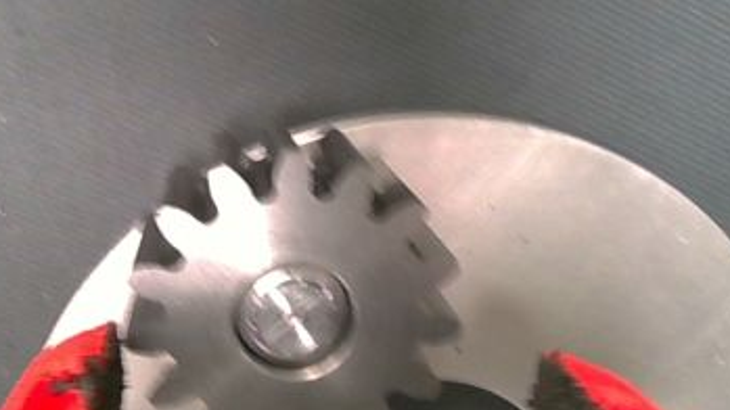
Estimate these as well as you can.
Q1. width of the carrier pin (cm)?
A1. 1.3 centimeters.

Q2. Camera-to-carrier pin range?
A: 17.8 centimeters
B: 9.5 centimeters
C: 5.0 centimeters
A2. B: 9.5 centimeters

